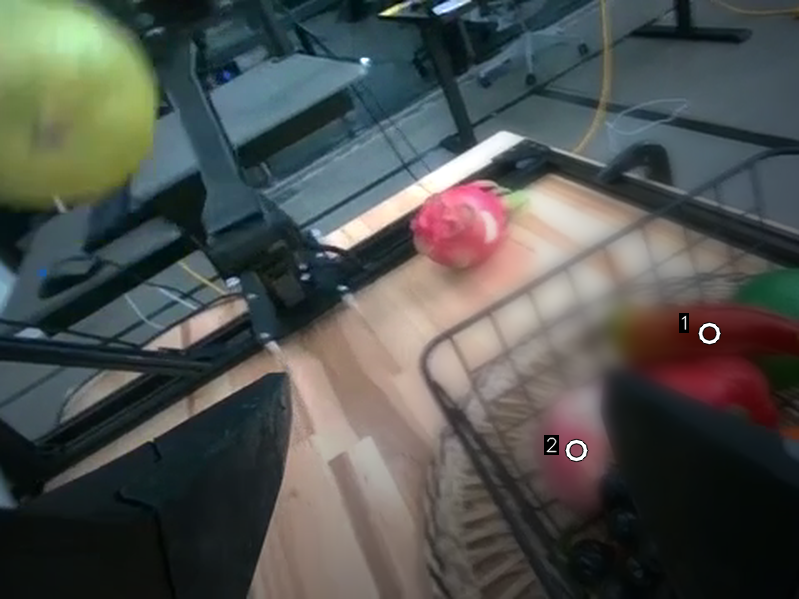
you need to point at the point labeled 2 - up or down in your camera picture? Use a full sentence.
To face the point labeled 2 head-on, the arm should shift in its camera frame down.
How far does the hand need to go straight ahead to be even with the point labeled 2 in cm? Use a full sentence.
The along-axis distance from the fingertips to the point labeled 2 works out to 16.7 cm.
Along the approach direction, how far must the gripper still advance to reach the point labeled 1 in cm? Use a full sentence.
To be level with the point labeled 1, the gripper must still advance 19.7 cm.
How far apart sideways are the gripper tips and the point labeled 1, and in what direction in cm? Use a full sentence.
The arm's lateral step to align the jaws with the point labeled 1 is 17.3 cm right.
